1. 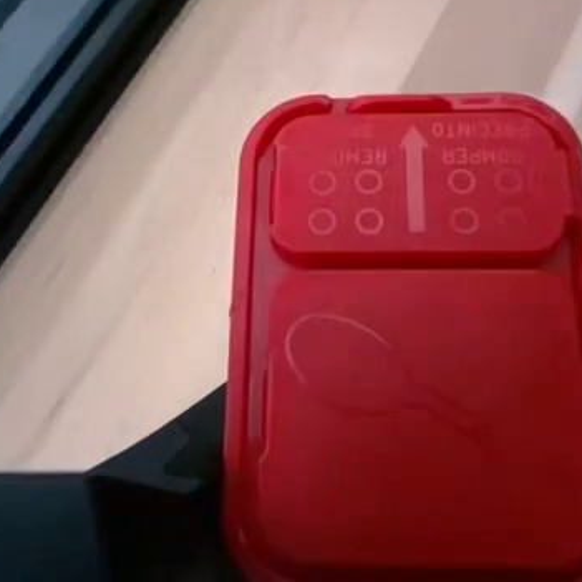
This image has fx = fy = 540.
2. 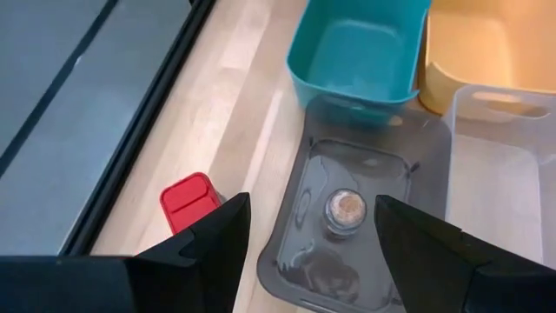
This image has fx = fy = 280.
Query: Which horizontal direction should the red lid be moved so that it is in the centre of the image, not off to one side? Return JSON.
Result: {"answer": "right"}
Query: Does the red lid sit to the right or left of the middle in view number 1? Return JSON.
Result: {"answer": "right"}
